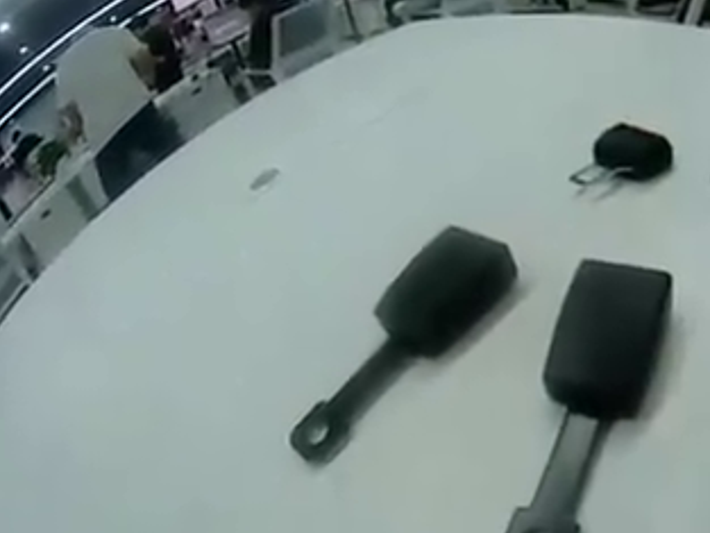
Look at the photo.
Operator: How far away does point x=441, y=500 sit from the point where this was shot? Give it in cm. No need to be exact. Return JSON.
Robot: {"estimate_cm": 18}
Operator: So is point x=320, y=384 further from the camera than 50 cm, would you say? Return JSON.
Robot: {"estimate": false}
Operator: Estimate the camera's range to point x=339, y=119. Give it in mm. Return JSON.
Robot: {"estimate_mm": 596}
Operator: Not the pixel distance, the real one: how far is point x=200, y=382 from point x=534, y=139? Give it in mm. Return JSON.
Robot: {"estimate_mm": 326}
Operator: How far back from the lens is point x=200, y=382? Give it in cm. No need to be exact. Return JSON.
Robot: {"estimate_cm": 31}
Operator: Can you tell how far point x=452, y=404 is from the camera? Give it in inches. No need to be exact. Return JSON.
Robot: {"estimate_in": 9}
